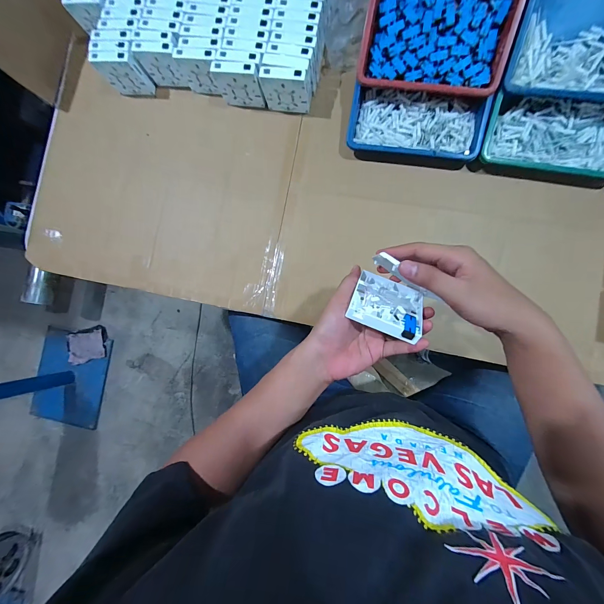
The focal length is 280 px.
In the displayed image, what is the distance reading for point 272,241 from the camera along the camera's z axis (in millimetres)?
583

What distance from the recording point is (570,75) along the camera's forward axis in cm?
45.7

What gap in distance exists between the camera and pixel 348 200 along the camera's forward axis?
607 millimetres

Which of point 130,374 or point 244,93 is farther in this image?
point 130,374

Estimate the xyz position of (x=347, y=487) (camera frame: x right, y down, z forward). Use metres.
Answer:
(0.037, 0.148, 0.226)

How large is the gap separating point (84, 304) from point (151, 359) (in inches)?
19.62

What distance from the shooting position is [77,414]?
139.2 centimetres

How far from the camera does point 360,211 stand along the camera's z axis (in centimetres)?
62.2

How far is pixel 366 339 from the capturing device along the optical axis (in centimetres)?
35.7

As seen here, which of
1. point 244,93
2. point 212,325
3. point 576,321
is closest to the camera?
point 576,321

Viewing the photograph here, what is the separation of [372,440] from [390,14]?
0.66m

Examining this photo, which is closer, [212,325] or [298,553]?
[298,553]

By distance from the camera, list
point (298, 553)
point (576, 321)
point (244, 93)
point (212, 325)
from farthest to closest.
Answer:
point (212, 325)
point (244, 93)
point (576, 321)
point (298, 553)

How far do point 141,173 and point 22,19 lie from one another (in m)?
0.38

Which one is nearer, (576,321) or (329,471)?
(329,471)

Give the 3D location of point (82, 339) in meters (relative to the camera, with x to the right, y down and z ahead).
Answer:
(-1.087, 0.184, 1.403)

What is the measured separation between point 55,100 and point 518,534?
42.99 inches

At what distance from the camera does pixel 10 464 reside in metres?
1.38

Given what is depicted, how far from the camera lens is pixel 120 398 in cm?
138.6

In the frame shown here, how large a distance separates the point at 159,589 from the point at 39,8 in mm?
1038

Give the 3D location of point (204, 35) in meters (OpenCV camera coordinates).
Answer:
(-0.182, -0.498, 0.531)

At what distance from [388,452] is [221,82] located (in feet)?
2.24

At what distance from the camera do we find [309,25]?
1.657 feet
